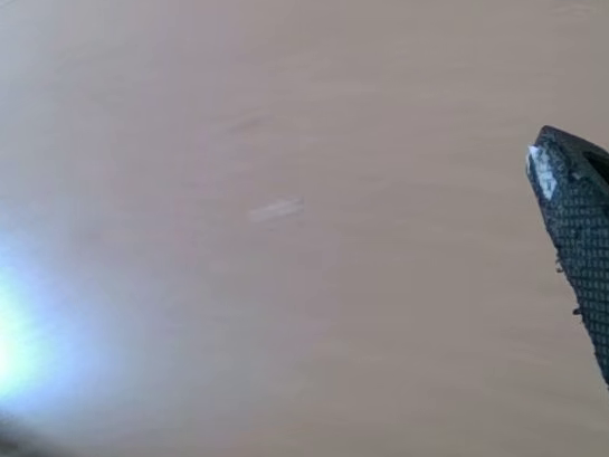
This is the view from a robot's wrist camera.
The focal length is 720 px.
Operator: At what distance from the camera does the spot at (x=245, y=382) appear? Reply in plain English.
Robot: That's 39.3 centimetres.
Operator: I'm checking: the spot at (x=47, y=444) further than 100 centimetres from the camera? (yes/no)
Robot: no
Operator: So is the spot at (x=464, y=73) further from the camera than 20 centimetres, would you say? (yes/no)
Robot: yes
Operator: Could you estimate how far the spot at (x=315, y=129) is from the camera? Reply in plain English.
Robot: Somewhere near 43.4 centimetres.
